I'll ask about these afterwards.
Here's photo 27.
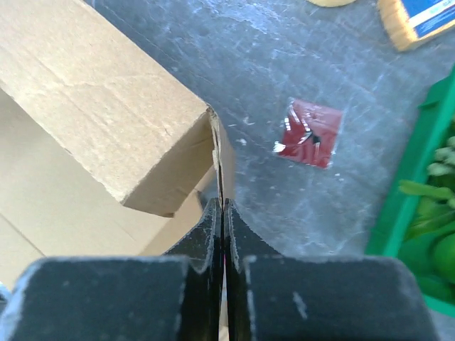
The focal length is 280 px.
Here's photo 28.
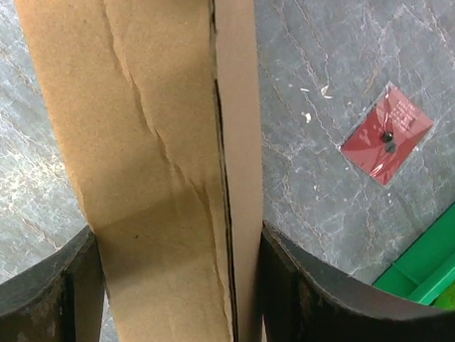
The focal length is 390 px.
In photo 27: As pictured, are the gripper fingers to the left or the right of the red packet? Left
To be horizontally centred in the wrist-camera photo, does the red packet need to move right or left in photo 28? Left
